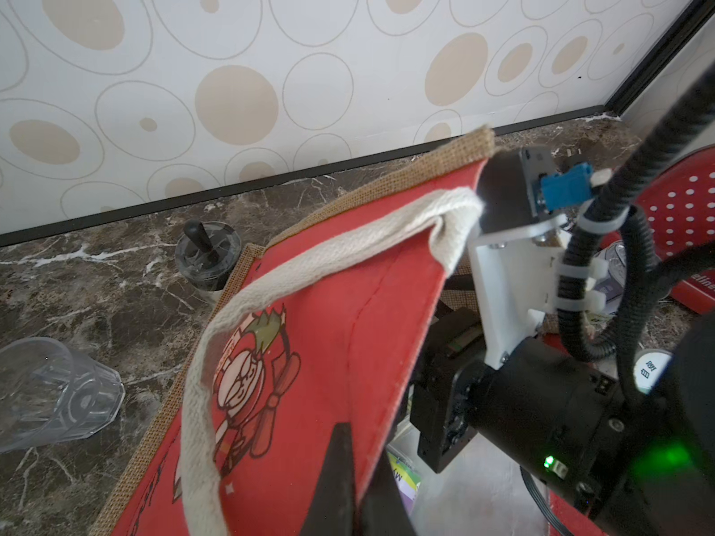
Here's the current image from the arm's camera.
Query: How far off is the point at (48, 27) from whoever took this picture?
Result: 27.6 centimeters
Query: Out of the point at (389, 132) and the point at (217, 111), which one is the farther away?
Result: the point at (389, 132)
Query: Please determine how far apart the point at (65, 134) and the point at (509, 436) are.
Result: 51.5 centimeters
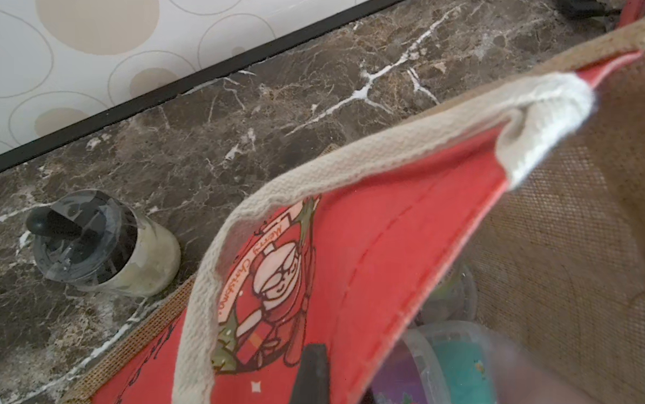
Query: How far off is the point at (193, 85) from whoever took this picture?
Result: 44.5 centimeters
Query: Out of the point at (398, 24) and the point at (213, 202), which one is the farther away?
Result: the point at (398, 24)
Query: Please determine how far apart the point at (398, 24) and the point at (193, 85) are.
Result: 27.2 centimeters
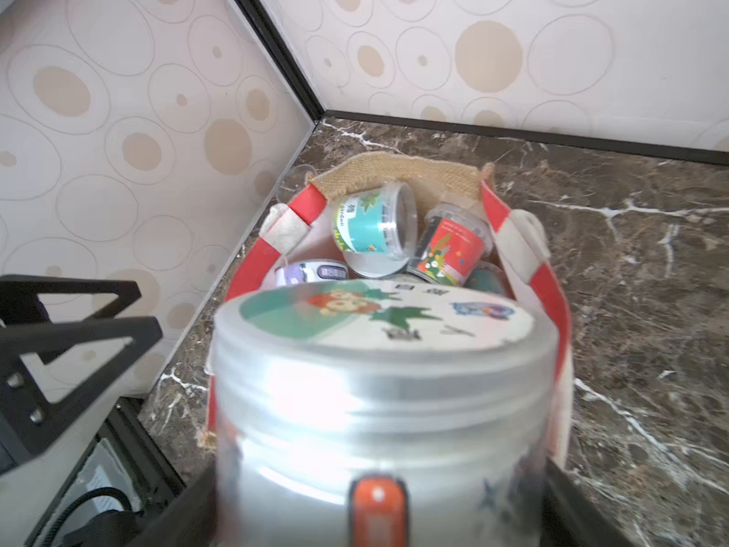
Query: How far off is the point at (139, 110) from whoever took this picture?
Result: 52.2 centimeters
Query: Out of the point at (113, 162) and the point at (523, 276), which one is the farther away?
Result: the point at (113, 162)
Query: Please determine how far apart the point at (139, 110) and the point at (304, 228) are.
Result: 43.3 centimeters
